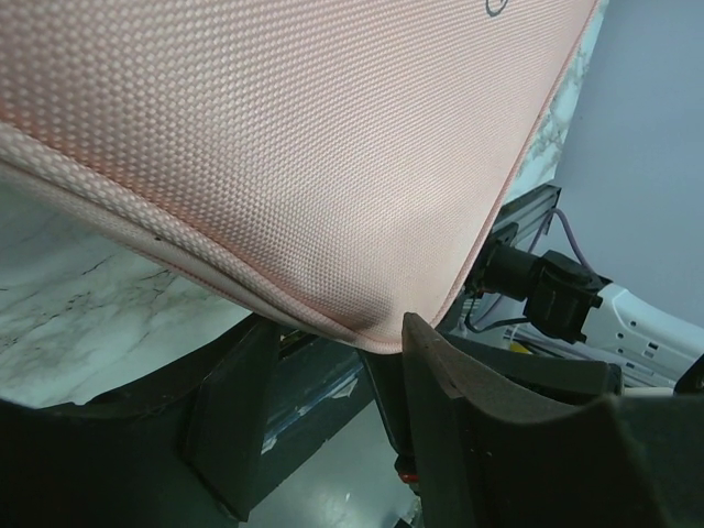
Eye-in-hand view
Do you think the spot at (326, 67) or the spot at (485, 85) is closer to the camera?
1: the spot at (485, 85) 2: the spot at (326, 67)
2
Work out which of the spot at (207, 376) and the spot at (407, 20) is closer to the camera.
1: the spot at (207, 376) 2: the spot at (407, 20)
1
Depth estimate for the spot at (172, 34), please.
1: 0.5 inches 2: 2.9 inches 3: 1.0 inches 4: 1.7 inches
2
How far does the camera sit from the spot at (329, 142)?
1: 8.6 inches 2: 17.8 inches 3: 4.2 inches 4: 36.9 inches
3
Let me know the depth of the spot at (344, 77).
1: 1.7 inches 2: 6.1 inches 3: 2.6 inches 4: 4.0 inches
4
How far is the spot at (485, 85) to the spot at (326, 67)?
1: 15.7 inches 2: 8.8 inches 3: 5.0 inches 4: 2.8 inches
4
